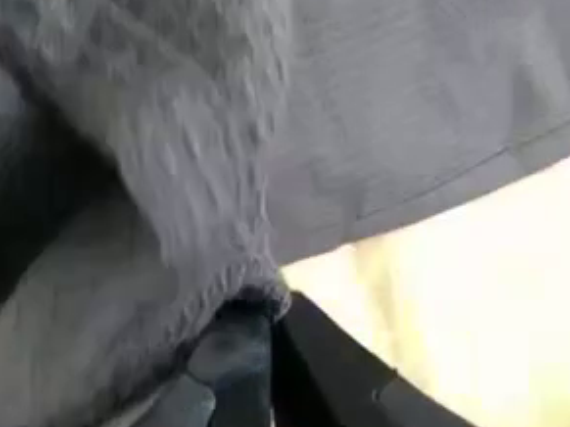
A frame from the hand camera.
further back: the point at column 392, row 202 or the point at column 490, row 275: the point at column 490, row 275
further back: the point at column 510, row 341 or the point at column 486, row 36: the point at column 510, row 341
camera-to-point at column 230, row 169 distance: 102 mm
